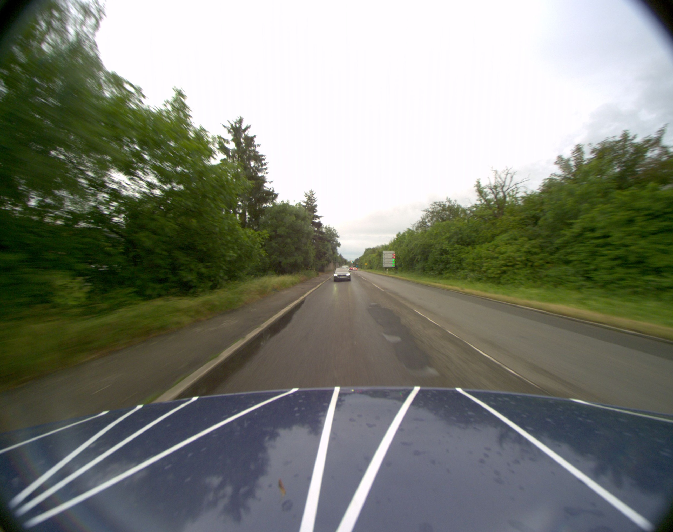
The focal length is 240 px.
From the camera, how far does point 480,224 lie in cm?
2503

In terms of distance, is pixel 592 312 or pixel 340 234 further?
pixel 340 234

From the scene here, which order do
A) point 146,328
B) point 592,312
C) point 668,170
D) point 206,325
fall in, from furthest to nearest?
point 668,170 > point 592,312 > point 206,325 > point 146,328

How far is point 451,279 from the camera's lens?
21.5m

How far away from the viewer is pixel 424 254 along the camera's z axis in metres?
31.3

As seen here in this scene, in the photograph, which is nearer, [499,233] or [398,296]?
[398,296]

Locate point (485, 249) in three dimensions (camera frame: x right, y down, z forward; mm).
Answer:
(11862, -1554, 18970)

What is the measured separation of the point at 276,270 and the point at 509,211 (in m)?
22.5

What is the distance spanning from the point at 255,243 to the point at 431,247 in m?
23.3

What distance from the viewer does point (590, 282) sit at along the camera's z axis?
37.0ft

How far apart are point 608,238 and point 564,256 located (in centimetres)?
259

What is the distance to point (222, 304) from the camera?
832cm

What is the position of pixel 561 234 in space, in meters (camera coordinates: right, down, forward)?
(13.27, -2.02, 14.04)

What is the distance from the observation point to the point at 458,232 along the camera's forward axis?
2291 centimetres

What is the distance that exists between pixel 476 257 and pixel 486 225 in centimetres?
364

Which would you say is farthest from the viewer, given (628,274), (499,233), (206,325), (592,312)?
(499,233)

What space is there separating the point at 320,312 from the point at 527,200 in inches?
914

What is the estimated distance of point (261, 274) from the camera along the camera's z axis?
20.0 metres

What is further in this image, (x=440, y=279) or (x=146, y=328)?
(x=440, y=279)

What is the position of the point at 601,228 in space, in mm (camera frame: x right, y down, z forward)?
(11961, -1822, 10697)

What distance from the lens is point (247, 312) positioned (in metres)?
8.51

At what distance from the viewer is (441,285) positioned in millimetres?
17375

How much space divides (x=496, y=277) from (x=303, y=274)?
16876mm
